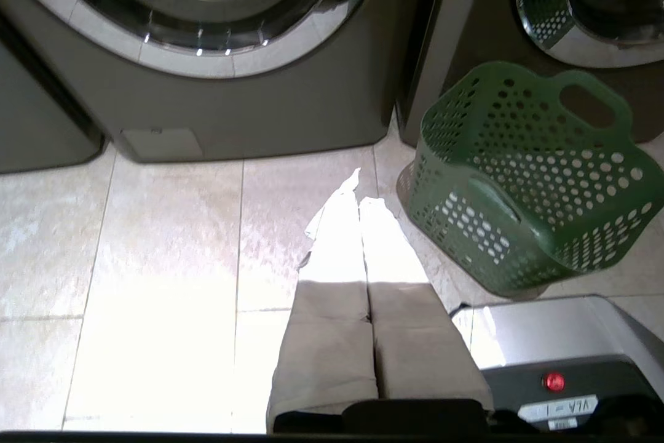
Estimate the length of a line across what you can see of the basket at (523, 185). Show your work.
Real size ≈ 42.0 cm
Edges: (454, 263), (610, 88)
Size in pixels = √((610 − 454)² + (263 − 88)²) = 234 px
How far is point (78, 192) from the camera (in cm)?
101.3
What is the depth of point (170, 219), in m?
0.98
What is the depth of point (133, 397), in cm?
82.2
